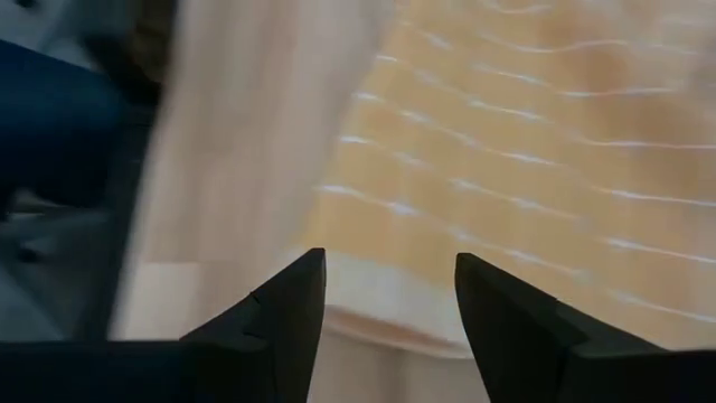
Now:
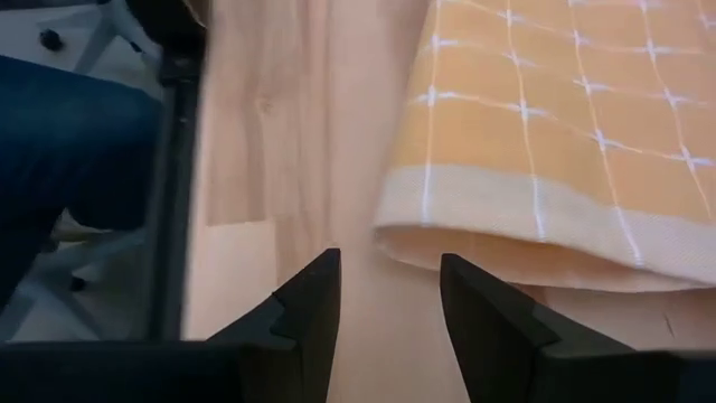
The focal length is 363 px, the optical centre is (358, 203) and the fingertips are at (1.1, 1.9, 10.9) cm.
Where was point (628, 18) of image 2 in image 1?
[517, 129]
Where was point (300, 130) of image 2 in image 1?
[235, 189]
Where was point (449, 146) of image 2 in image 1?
[331, 234]
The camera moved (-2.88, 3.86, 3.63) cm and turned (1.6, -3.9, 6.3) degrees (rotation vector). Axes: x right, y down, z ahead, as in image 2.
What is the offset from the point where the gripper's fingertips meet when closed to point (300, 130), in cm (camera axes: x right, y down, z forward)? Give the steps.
Match in image 1: (235, 189)
Lens distortion: small
Corrected for the turn = (235, 189) rotated by (-1.6, 3.9, -6.3) degrees = (262, 211)
Shift in y = 211 - 130 = 81 px
Pixels from centre = 211 - 203 = 8 px
Depth = (focal length × move down - pixels from centre × move ahead) / shift = (363 × 3.86 - 8 × 3.63) / 81 = (1401.18 - 29.04) / 81 = 1372.14 / 81 = 16.9 cm
Right of the camera = (x - centre x) × depth / focal length = (300 - 358) × 16.9 / 363 = -2.7 cm
Down from the camera = (y - centre y) × depth / focal length = (130 - 203) × 16.9 / 363 = -3.4 cm
Offset = (right, down, depth) - fingertips = (-2.7, -3.4, 16.9) - (1.1, 1.9, 10.9) = (-3.8, -5.3, 6.0) cm
If I closed now, would that point be between the fingertips? no
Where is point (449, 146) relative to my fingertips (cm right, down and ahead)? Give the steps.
Match in image 1: (331, 234)
Lens distortion: small
Corrected for the turn = (331, 234) rotated by (-1.6, 3.9, -6.3) degrees = (360, 246)
Shift in y = 246 - 146 = 100 px
Pixels from centre = 246 - 203 = 43 px
Depth = (focal length × move down - pixels from centre × move ahead) / shift = (363 × 3.86 - 43 × 3.63) / 100 = (1401.18 - 156.09) / 100 = 1245.09 / 100 = 12.5 cm
Right of the camera = (x - centre x) × depth / focal length = (449 - 358) × 12.5 / 363 = 3.1 cm
Down from the camera = (y - centre y) × depth / focal length = (146 - 203) × 12.5 / 363 = -2.0 cm
Offset = (right, down, depth) - fingertips = (3.1, -2.0, 12.5) - (1.1, 1.9, 10.9) = (2.0, -3.9, 1.6) cm
If I closed now, would that point be between the fingertips? no
